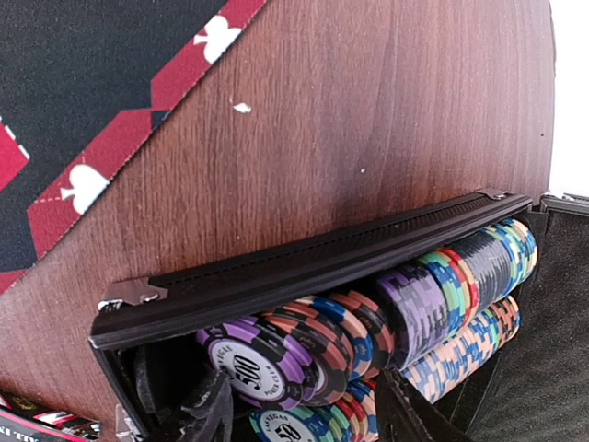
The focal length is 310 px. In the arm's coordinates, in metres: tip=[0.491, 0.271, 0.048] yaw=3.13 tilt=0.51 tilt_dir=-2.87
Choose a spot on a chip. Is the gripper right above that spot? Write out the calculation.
Chip: pixel (267, 375)
Where the gripper would land: (303, 386)
Offset right in the picture: about -0.012 m
Offset up in the picture: about 0.011 m
Picture right, in the arm's axes = (cos(yaw), sin(yaw)) = (cos(3.13), sin(3.13)) = (-1.000, 0.012)
Picture up, in the arm's axes = (-sin(yaw), cos(yaw)) = (-0.012, -1.000)
Move = offset right * picture right + offset up * picture up = -0.012 * (-1.000, 0.012) + 0.011 * (-0.012, -1.000) = (0.012, -0.011) m
Goal = tip + move = (0.491, 0.271) + (0.012, -0.011) = (0.503, 0.260) m
Length of the move = sqrt(0.012^2 + (-0.011)^2) = 0.016 m
Lined up (within 0.02 m)? 0.016 < 0.02, so yes
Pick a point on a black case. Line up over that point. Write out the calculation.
Black case: pixel (145, 310)
Where the gripper would land: (303, 386)
Offset right in the picture: about -0.040 m
Offset up in the picture: about 0.038 m
Picture right, in the arm's axes = (cos(yaw), sin(yaw)) = (cos(3.13), sin(3.13)) = (-1.000, 0.012)
Picture up, in the arm's axes = (-sin(yaw), cos(yaw)) = (-0.012, -1.000)
Move = offset right * picture right + offset up * picture up = -0.040 * (-1.000, 0.012) + 0.038 * (-0.012, -1.000) = (0.040, -0.038) m
Goal = tip + move = (0.491, 0.271) + (0.040, -0.038) = (0.531, 0.233) m
Length of the move = sqrt(0.040^2 + (-0.038)^2) = 0.055 m
Lined up before moving (within 0.02 m)? 0.055 >= 0.02, so no
